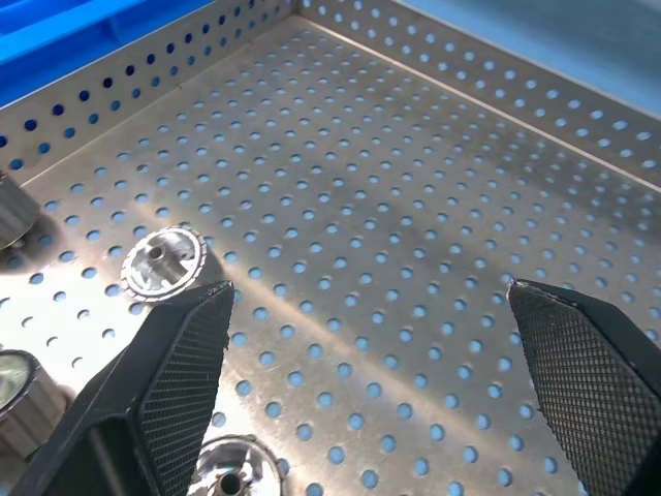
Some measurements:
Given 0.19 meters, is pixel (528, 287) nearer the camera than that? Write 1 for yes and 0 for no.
1
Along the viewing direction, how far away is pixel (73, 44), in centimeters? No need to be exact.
24 centimeters.
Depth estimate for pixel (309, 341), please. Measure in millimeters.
199 millimeters.
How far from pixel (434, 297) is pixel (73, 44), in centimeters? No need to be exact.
26 centimeters.
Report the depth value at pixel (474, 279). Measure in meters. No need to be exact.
0.23 meters.
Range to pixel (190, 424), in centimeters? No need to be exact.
7 centimeters.
